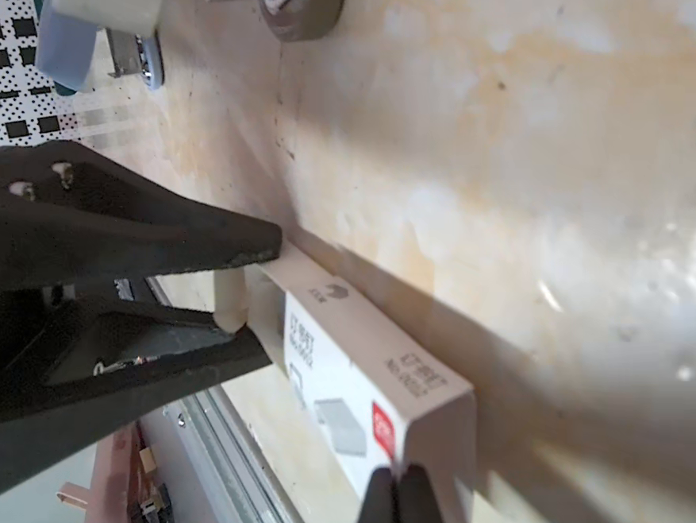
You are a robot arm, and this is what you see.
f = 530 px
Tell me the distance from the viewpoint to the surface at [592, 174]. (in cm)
6.6 centimetres
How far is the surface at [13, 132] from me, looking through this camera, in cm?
68.3 centimetres
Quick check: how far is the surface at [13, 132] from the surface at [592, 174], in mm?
772 millimetres
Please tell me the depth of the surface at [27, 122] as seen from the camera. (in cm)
68.6 centimetres
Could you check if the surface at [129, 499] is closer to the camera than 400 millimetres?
No
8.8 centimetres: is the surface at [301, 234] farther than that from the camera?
Yes
